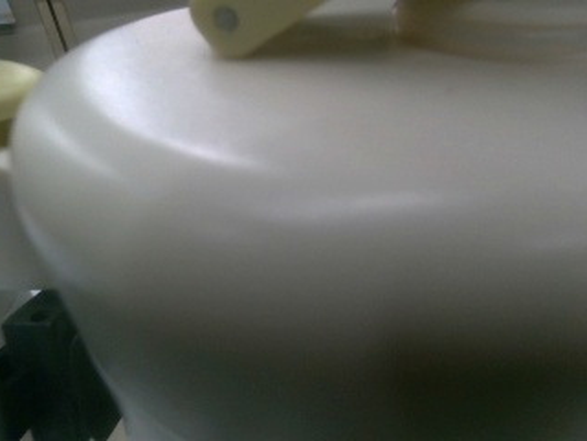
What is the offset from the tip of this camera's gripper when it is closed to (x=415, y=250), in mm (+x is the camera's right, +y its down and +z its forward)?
(0, -3, -69)

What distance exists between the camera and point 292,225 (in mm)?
45

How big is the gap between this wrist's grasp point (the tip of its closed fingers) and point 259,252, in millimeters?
70

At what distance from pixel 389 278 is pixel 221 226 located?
0.065 feet

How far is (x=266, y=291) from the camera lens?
0.045m

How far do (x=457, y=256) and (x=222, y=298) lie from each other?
2.7 cm

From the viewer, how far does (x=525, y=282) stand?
42mm

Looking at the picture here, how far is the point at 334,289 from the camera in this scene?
44mm

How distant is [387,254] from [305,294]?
0.010 m

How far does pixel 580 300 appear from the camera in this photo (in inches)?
1.67

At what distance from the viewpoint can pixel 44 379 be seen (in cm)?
6.6

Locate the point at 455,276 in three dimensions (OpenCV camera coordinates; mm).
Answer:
(18, 6, 43)

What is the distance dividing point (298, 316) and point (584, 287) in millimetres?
32

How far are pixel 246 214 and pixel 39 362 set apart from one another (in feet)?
0.156

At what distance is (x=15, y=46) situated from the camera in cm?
107.7

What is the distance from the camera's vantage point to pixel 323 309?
0.044 metres

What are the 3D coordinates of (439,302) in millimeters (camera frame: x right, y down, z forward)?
(16, 9, 43)

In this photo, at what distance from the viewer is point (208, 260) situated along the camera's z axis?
46 mm

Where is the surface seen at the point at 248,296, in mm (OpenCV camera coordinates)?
(-5, 9, 45)
